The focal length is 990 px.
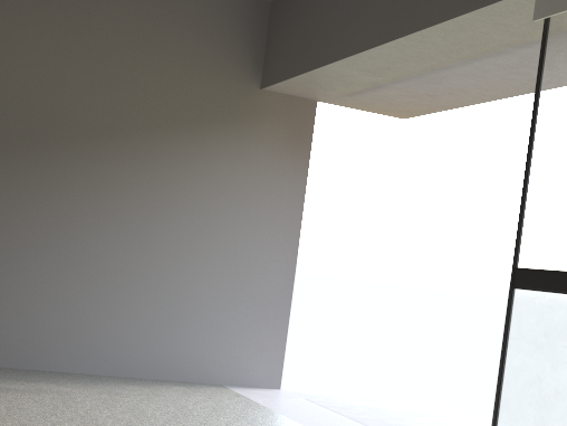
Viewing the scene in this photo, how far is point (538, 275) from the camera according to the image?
4165 mm

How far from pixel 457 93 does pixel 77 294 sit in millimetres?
3085

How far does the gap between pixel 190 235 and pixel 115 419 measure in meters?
2.34

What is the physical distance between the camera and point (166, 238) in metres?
7.52

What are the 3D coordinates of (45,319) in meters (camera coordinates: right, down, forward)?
(-1.72, 0.77, 7.19)

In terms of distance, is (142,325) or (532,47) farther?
(142,325)

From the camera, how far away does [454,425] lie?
22.9 feet

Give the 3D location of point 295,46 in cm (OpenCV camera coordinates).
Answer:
(9, -119, 719)

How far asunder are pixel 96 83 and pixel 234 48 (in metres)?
1.11

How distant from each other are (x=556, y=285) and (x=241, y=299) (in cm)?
398

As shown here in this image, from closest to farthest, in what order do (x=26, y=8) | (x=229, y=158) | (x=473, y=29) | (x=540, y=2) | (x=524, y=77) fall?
(x=540, y=2) → (x=473, y=29) → (x=524, y=77) → (x=26, y=8) → (x=229, y=158)

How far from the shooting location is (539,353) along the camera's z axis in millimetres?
6623

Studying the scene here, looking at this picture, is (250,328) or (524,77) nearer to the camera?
(524,77)

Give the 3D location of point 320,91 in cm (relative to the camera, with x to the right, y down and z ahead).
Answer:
(28, -91, 751)

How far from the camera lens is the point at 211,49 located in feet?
25.1

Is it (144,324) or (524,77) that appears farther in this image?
(144,324)

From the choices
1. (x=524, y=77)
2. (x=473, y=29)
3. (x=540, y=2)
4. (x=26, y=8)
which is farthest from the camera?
(x=26, y=8)

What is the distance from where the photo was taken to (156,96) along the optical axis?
7509 mm

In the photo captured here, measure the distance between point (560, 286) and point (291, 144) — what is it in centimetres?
411

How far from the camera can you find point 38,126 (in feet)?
23.6

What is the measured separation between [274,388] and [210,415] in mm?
1818

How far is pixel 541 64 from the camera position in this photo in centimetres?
439

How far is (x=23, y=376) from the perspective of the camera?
677cm
